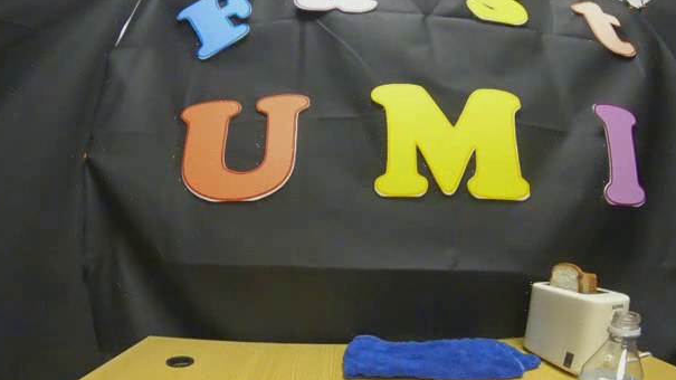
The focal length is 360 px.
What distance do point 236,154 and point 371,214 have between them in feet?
1.102

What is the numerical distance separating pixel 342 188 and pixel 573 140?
57.4 centimetres

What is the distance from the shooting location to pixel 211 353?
1.890 ft

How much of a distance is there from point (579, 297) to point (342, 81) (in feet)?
2.300

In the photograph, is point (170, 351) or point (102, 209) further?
point (102, 209)

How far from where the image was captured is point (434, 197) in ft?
2.380

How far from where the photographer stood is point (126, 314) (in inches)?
27.89

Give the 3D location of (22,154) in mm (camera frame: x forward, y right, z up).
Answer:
(588, -703, 163)

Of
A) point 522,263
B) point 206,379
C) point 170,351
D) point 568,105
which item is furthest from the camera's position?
point 568,105

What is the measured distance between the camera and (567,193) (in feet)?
2.283

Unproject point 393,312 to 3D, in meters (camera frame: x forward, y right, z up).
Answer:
(0.675, 0.117, -0.275)

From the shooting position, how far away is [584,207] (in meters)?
0.686

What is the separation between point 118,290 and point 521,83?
3.727ft

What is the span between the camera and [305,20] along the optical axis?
0.877 meters

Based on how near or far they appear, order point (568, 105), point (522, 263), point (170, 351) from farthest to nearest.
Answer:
point (568, 105), point (522, 263), point (170, 351)

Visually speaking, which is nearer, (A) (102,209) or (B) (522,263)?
(B) (522,263)

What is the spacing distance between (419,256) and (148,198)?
62.5 centimetres

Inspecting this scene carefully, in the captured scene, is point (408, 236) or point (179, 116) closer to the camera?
point (408, 236)

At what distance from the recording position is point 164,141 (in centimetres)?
80.5

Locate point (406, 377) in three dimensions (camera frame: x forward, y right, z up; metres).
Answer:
(0.494, 0.118, -0.334)

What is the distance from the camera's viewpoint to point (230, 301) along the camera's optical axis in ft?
2.277

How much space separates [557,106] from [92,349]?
4.365ft

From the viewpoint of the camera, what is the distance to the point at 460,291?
67.5cm
